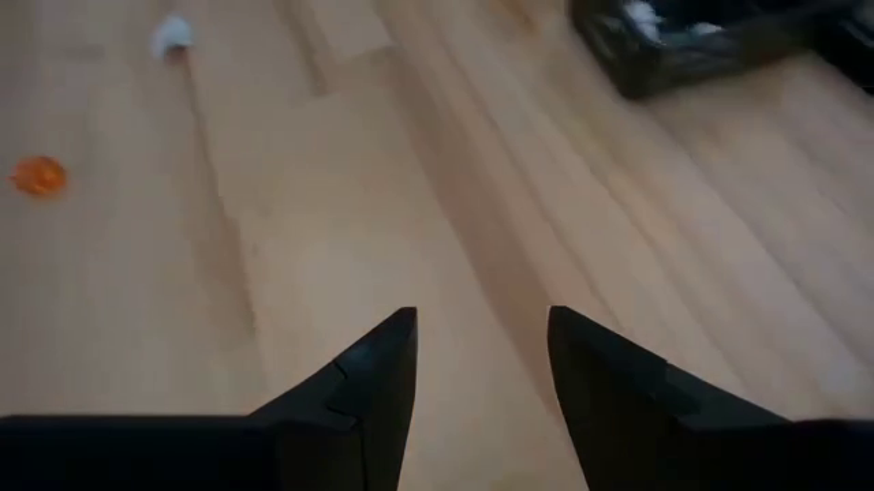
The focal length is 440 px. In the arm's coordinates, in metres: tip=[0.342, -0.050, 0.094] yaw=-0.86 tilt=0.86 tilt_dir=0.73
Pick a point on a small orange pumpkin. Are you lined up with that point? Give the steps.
Small orange pumpkin: pixel (37, 177)
Where the gripper would land, going straight down: (471, 397)
Error right in the picture ~ -0.244 m
Error up in the picture ~ 0.118 m
Picture right, in the arm's axes = (cos(yaw), sin(yaw)) = (cos(-0.86), sin(-0.86)) = (0.652, -0.758)
Picture up, in the arm's axes = (-sin(yaw), cos(yaw)) = (0.758, 0.652)
Move = error right * picture right + error up * picture up = -0.244 * (0.652, -0.758) + 0.118 * (0.758, 0.652) = (-0.070, 0.262) m
Goal = tip + move = (0.342, -0.050) + (-0.070, 0.262) = (0.272, 0.212) m
Distance to move = sqrt((-0.070)**2 + 0.262**2) = 0.271 m
Lined up (within 0.02 m)? 0.271 >= 0.02, so no
